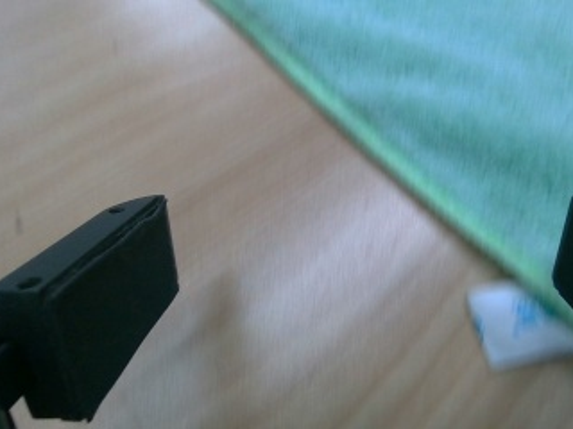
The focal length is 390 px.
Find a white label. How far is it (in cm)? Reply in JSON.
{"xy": [521, 326], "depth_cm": 10.9}
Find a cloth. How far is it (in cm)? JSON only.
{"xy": [534, 99], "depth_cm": 14.3}
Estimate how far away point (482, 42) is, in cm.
15.6
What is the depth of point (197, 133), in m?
0.138
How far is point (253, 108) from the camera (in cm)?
14.3
